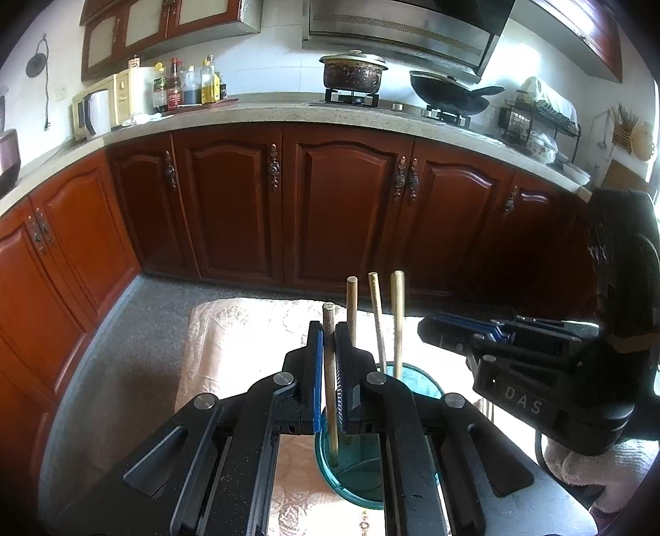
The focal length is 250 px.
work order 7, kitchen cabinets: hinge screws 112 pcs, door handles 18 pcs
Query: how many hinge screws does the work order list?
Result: 112 pcs
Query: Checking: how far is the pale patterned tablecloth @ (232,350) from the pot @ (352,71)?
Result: 34.5 inches
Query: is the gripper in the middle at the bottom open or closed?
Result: it's closed around a wooden stick.
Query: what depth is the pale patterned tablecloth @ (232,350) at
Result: 11.9 inches
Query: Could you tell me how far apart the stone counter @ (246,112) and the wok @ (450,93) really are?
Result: 27.3 inches
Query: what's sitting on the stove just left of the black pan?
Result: a brown pot with a lid
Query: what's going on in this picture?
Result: a black gripper is holding a wooden stick over a teal cup on a cloth-covered table, in a kitchen with dark reddish wood cabinets, and a second gripper is off to the right.
